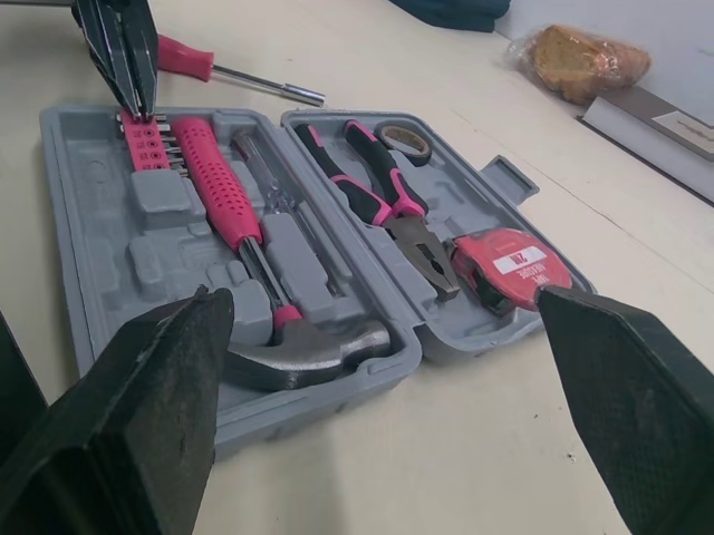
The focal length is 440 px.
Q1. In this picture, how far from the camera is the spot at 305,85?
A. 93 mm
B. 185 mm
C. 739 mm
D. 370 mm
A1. D

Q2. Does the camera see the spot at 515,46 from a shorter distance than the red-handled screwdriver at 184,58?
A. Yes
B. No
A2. B

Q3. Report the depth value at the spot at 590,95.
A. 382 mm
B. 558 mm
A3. B

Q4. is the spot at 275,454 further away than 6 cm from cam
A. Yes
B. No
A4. A

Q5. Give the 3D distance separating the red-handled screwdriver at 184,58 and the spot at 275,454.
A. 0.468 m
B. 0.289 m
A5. B

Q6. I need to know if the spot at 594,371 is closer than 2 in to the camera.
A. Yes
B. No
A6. B

